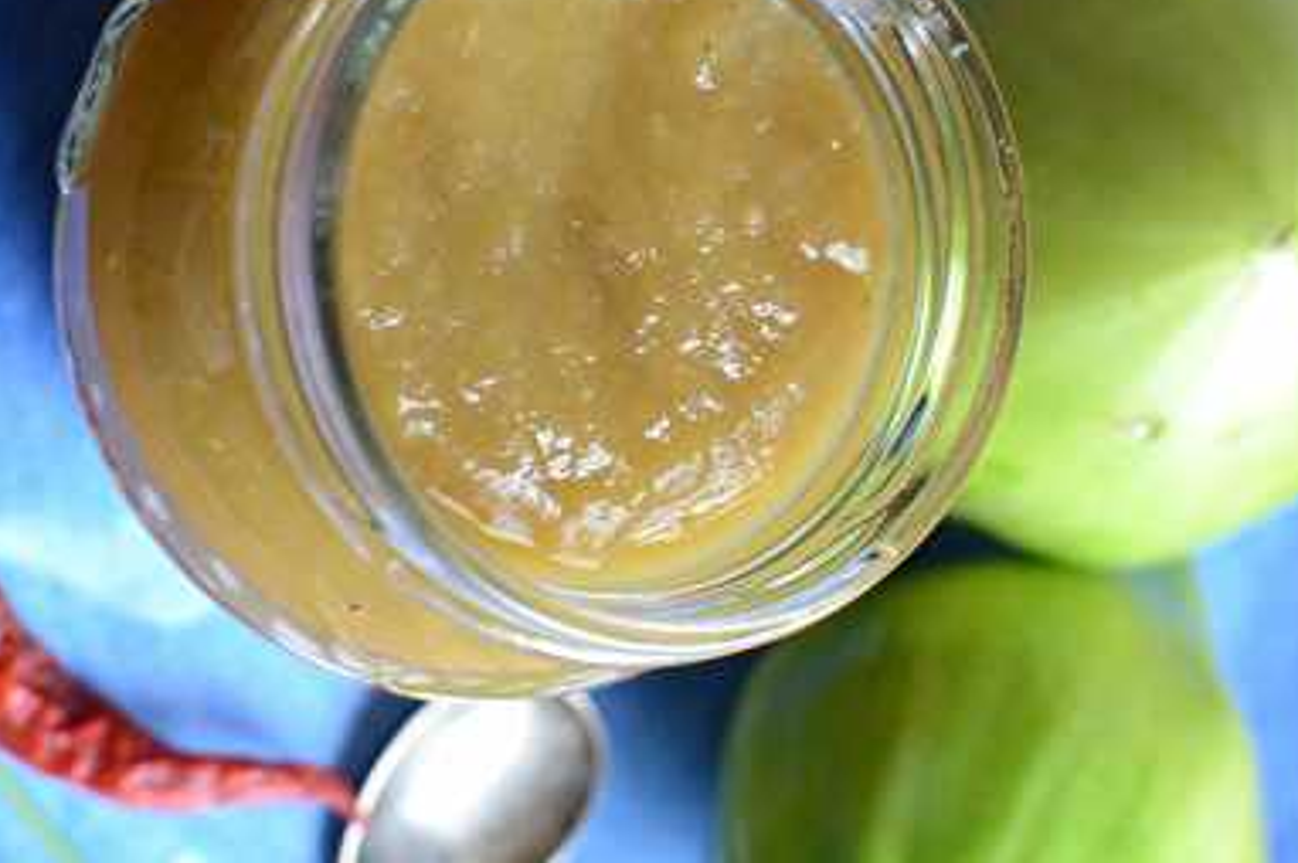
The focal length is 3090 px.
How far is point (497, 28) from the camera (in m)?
0.260
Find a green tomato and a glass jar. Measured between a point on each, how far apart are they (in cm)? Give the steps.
Green tomato: pixel (1184, 219), depth: about 29.6 cm
Glass jar: pixel (270, 198), depth: about 25.5 cm
Difference across the image: about 8.3 cm
Depth difference = 29.6 - 25.5 = 4.1 cm
Total distance = sqrt(difference across the image^2 + depth difference^2) = sqrt(8.3^2 + 4.1^2) = 9.3 cm
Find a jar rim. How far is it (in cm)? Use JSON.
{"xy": [929, 147], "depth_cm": 27.3}
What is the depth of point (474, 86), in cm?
25.8
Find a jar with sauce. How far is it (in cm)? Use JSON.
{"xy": [541, 259], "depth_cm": 26.1}
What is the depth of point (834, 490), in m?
0.275
